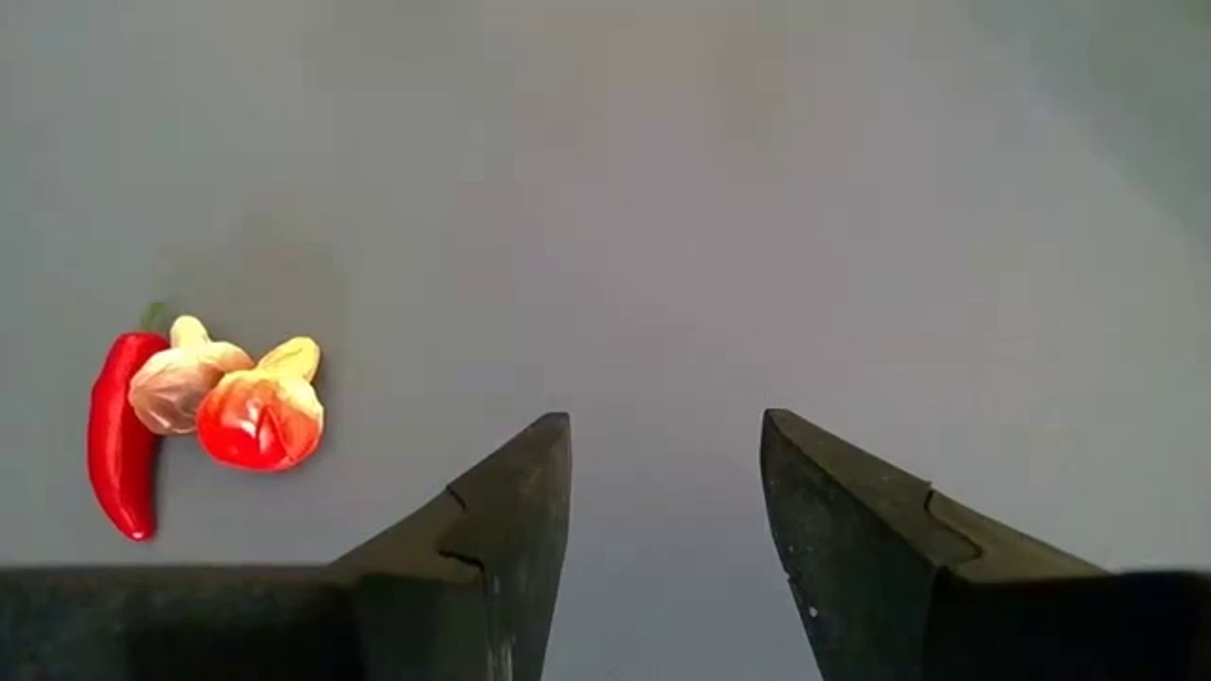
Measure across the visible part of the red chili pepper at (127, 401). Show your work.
Actual size ~ 4.9 cm
Edge pixels: (117, 527), (133, 331)
Apparent size = sqrt((133 - 117)**2 + (527 - 331)**2) = 197 px
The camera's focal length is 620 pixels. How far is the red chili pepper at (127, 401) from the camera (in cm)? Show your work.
Depth = focal length * actual size / apparent size = 620 * 4.9 / 197 = 15.4 cm
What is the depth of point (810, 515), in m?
0.087
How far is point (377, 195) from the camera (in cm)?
18.7
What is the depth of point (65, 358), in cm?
17.9
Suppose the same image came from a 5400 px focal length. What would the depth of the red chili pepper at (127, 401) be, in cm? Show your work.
Depth = focal length * actual size / apparent size = 5400 * 4.9 / 197 = 134.3 cm
